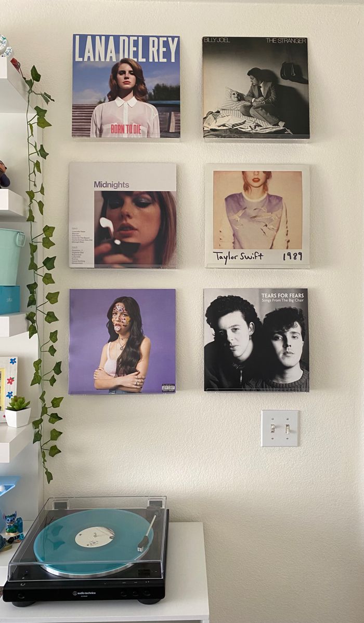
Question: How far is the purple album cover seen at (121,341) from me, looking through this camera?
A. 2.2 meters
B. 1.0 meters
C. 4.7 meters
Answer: A. 2.2 meters

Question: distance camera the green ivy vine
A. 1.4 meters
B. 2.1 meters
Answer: B. 2.1 meters

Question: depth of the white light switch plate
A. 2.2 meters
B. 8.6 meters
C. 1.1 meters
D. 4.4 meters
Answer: A. 2.2 meters

